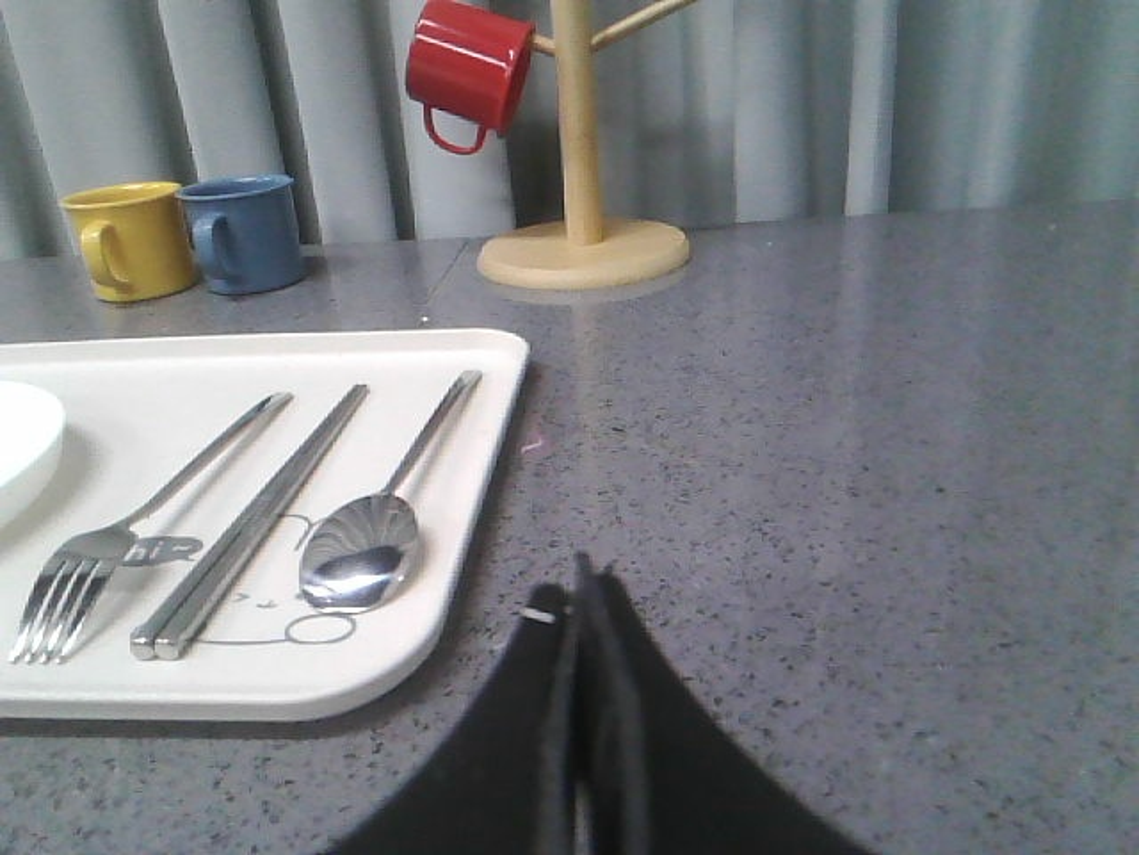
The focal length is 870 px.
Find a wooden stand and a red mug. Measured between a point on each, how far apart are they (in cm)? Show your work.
Wooden stand: at (582, 241), depth ≈ 60.9 cm
Red mug: at (467, 66), depth ≈ 54.6 cm
Difference across the image ≈ 12.0 cm
Depth difference = 60.9 - 54.6 = 6.3 cm
Distance = sqrt(difference across the image^2 + depth difference^2) = sqrt(12.0^2 + 6.3^2) = 13.6 cm
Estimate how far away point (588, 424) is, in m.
0.376
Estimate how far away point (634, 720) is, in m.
0.079
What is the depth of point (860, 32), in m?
0.626
